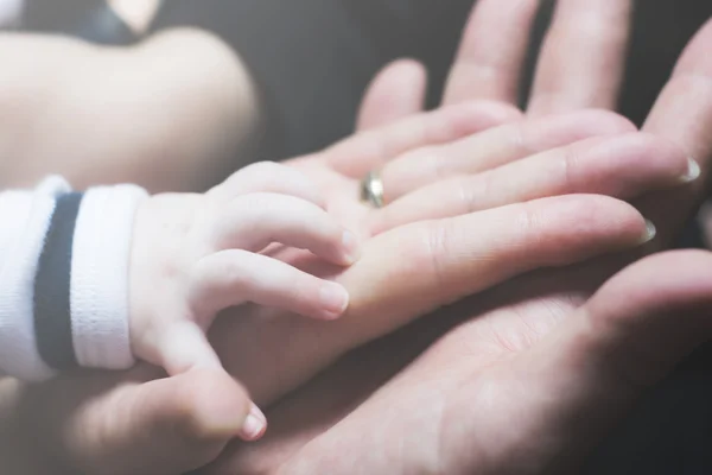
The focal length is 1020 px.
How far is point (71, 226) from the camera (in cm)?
27.0
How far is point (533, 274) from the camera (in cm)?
26.3
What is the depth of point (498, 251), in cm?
25.6
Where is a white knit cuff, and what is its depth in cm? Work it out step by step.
Pixel: (103, 276)
Edge pixels: (99, 366), (108, 188)
Span in pixels = √((108 − 99)² + (366 − 188)²) = 178 px
Real span ≈ 4.6 cm
Distance = focal length × real span ÷ span in pixels = 1020 × 4.6 ÷ 178 = 26.4 cm
